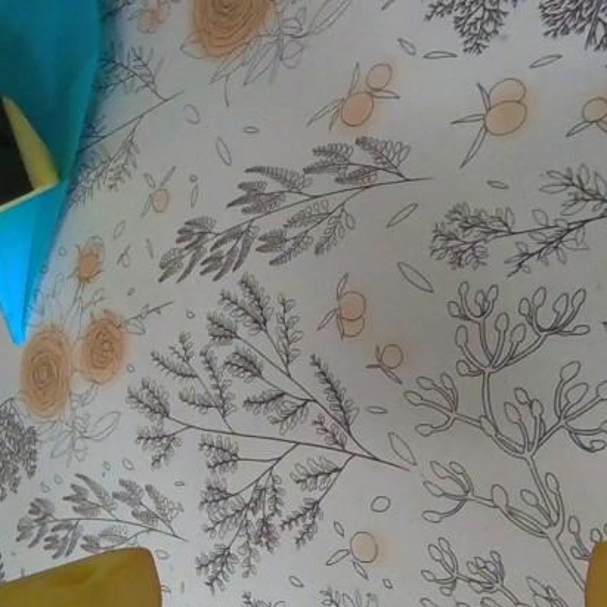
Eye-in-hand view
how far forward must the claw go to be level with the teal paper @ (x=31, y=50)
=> 7.7 inches
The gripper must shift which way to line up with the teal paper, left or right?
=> left
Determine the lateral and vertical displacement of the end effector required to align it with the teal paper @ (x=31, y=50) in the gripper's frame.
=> left by 5.4 inches and up by 3.4 inches
